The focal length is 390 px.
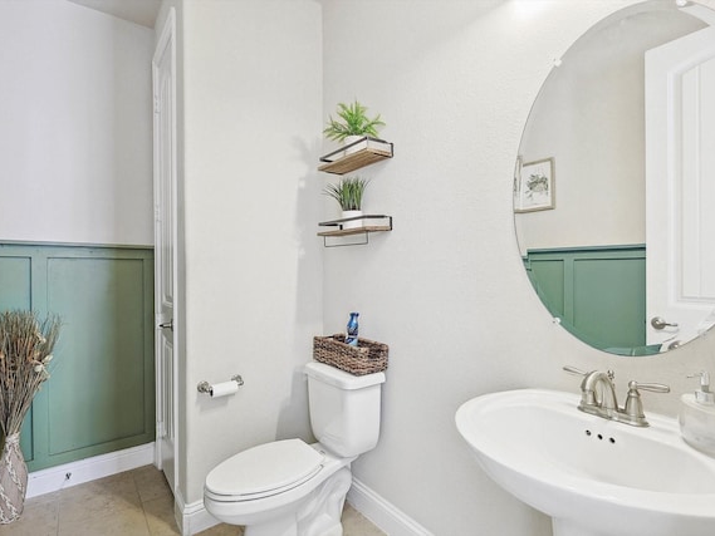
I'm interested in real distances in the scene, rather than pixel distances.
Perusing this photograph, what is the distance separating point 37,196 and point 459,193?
2181mm

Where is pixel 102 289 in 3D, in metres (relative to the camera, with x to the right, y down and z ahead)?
(-1.45, 0.12, 2.32)

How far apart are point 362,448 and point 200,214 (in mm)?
1261

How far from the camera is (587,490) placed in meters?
0.69

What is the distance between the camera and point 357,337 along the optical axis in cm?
189

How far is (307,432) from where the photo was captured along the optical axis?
212cm

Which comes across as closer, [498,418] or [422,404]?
[498,418]

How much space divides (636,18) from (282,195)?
155 cm

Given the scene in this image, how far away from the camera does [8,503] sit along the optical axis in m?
1.88

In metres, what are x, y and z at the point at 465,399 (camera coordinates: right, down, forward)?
(0.39, 0.48, 1.42)

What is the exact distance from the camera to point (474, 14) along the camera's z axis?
1.38 meters

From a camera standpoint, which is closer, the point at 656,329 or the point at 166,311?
the point at 656,329

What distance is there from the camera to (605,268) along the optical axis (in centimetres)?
104

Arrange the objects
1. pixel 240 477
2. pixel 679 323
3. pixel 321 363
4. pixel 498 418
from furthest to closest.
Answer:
pixel 321 363
pixel 240 477
pixel 498 418
pixel 679 323

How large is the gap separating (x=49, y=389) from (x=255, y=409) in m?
1.16

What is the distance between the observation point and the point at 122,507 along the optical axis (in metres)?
1.98

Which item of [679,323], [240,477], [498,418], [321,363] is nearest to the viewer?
[679,323]

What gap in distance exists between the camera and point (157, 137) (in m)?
2.33

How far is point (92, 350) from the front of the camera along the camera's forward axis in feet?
7.50

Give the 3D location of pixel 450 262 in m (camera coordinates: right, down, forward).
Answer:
(0.35, -0.02, 1.47)

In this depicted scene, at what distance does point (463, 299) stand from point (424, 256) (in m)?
0.25

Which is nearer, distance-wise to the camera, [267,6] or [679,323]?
[679,323]

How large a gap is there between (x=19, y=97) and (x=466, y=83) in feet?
7.42
